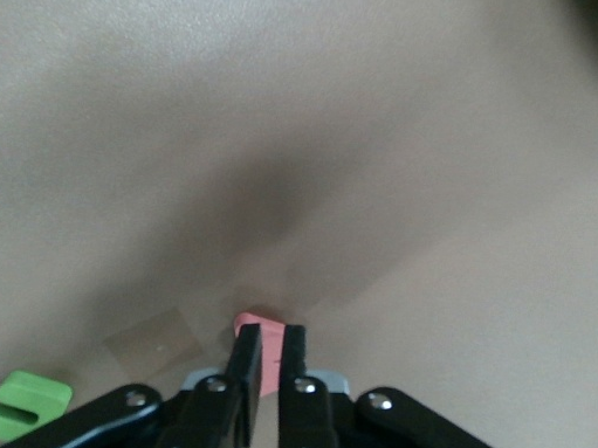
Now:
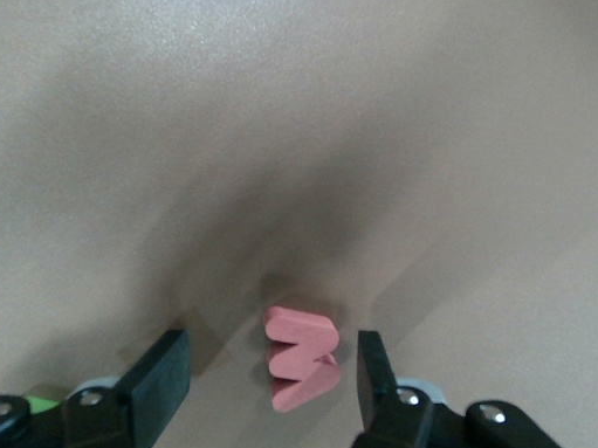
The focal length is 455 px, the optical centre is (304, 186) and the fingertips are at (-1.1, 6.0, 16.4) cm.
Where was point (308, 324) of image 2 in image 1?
[272, 331]
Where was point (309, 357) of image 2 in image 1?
[271, 359]
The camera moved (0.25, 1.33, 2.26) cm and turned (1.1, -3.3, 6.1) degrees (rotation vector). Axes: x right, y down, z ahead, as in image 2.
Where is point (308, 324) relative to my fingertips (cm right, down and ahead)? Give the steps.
Match in image 1: (272, 331)
Lens distortion: small
Without the rotation = (272, 331) rotated by (-1.1, 3.3, -6.1) degrees = (314, 342)
Parallax in y = 342 - 324 = 18 px
Pixels from centre = 342 - 186 = 156 px
Depth = (focal length * move down - pixels from centre * move ahead) / parallax = (455 * 1.33 - 156 * 2.26) / 18 = (605.15 - 352.56) / 18 = 252.59 / 18 = 14.0 cm
Right of the camera = (x - centre x) * depth / focal length = (308 - 304) * 14.0 / 455 = 0.1 cm
Down from the camera = (y - centre y) * depth / focal length = (324 - 186) * 14.0 / 455 = 4.2 cm
From the fingertips = (right, down, depth) - fingertips = (0.1, 4.2, 14.0) - (-1.1, 6.0, 16.4) = (1.2, -1.8, -2.4) cm
Between the fingers? no
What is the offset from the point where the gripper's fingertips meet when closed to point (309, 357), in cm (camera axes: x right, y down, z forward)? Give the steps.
Match in image 1: (271, 359)
Lens distortion: small
Without the rotation = (271, 359) rotated by (-1.1, 3.3, -6.1) degrees = (316, 370)
Parallax in y = 370 - 357 = 13 px
Pixels from centre = 370 - 186 = 184 px
Depth = (focal length * move down - pixels from centre * move ahead) / parallax = (455 * 1.33 - 184 * 2.26) / 13 = (605.15 - 415.84) / 13 = 189.31 / 13 = 14.6 cm
Right of the camera = (x - centre x) * depth / focal length = (309 - 304) * 14.6 / 455 = 0.2 cm
Down from the camera = (y - centre y) * depth / focal length = (357 - 186) * 14.6 / 455 = 5.5 cm
From the fingertips = (right, down, depth) - fingertips = (0.2, 5.5, 14.6) - (-1.1, 6.0, 16.4) = (1.3, -0.5, -1.8) cm
Between the fingers? yes
